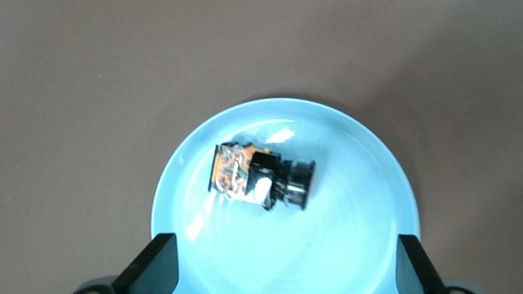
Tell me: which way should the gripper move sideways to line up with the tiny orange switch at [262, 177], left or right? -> left
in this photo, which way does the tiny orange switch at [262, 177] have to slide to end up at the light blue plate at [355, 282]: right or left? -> right
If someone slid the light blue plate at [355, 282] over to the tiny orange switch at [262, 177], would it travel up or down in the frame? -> up
